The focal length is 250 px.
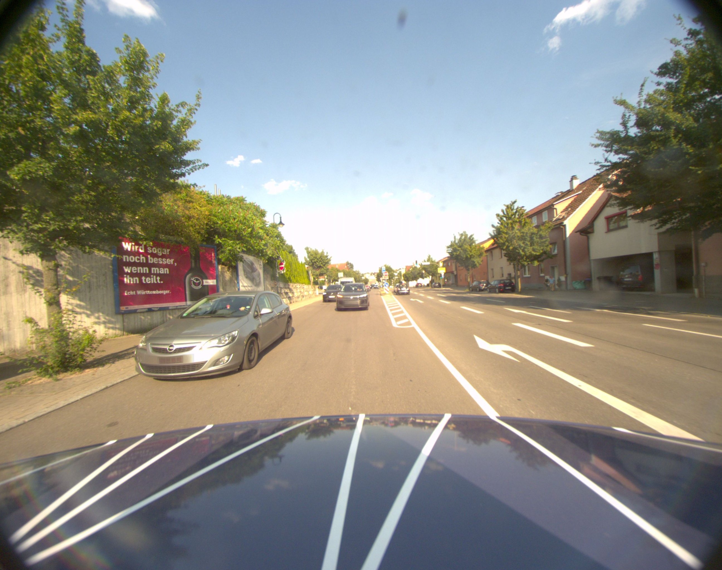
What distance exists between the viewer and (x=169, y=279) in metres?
10.0

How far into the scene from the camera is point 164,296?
985 centimetres

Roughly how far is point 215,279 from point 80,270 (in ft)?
14.4

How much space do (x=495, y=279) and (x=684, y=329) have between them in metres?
31.3

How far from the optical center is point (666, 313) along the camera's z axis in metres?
10.7

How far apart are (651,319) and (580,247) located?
1480 cm

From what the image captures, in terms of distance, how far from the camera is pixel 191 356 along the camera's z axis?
3.87 meters

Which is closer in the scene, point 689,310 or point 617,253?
point 689,310

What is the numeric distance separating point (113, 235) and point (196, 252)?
571 cm

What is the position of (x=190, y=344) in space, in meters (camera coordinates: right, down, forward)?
(-2.75, 0.91, 4.06)

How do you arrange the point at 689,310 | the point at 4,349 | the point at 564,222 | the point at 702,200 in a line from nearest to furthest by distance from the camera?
the point at 4,349, the point at 702,200, the point at 689,310, the point at 564,222

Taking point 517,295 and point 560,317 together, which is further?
point 517,295

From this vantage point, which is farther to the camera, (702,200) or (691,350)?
(702,200)

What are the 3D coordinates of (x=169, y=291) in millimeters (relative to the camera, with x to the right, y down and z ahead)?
(-7603, 162, 10007)

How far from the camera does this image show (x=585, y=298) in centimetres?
1794

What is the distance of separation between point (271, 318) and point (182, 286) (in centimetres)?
722

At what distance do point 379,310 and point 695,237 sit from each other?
544 inches

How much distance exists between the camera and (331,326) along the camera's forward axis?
10.3m

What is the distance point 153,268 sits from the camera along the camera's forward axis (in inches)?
375

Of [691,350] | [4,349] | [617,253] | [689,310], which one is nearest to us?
[691,350]

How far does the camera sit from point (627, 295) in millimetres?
16471

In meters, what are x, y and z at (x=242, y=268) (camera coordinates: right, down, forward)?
(-6.49, -1.06, 13.71)

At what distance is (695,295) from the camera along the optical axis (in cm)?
1242
